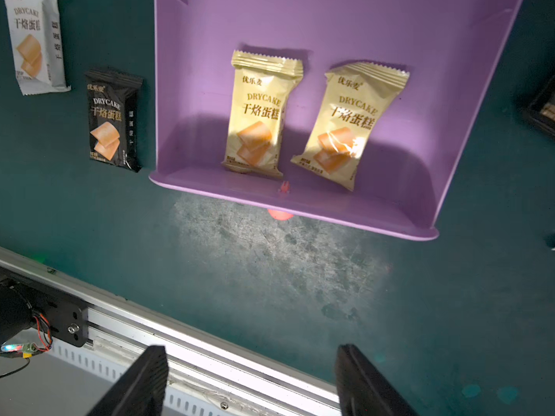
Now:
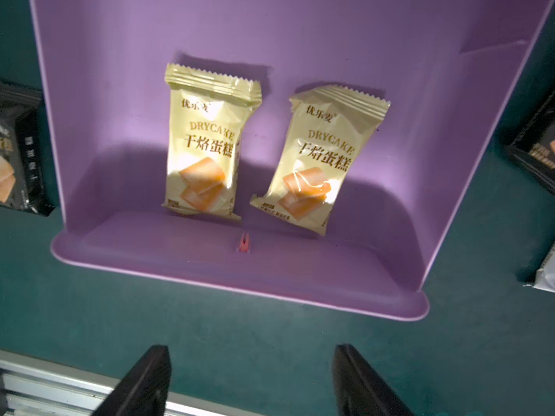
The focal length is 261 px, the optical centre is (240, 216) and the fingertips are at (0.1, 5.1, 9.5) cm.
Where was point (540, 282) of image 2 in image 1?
out of view
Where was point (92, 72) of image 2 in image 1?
[181, 59]
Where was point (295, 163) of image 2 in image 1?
[328, 124]
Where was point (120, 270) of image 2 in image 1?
[195, 191]
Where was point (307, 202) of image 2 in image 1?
[337, 158]
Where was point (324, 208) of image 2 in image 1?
[351, 163]
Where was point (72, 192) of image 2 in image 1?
[162, 144]
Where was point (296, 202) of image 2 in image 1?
[328, 159]
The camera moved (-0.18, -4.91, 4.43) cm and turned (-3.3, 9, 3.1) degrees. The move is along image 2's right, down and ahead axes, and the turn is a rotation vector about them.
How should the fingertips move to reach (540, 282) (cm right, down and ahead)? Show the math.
Same point in image 1: out of view, so can't triangulate
Depth ≈ 18.1 cm
Right of the camera ≈ 20.9 cm
Down from the camera ≈ 4.3 cm
Offset = (right, down, depth) − fingertips = (20.9, 4.3, 18.1) − (0.1, 5.1, 9.5) = (20.8, -0.8, 8.6) cm
If I closed now, would that point be between the fingertips? no
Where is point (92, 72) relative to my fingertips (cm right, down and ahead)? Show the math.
Same point in image 1: (181, 59)
Lens distortion: small, but non-square pixels can throw off triangulation
Depth ≈ 14.7 cm
Right of the camera ≈ -8.4 cm
Down from the camera ≈ -7.6 cm
Offset = (right, down, depth) − fingertips = (-8.4, -7.6, 14.7) − (0.1, 5.1, 9.5) = (-8.5, -12.7, 5.2) cm
If I closed now, would that point be between the fingertips? no
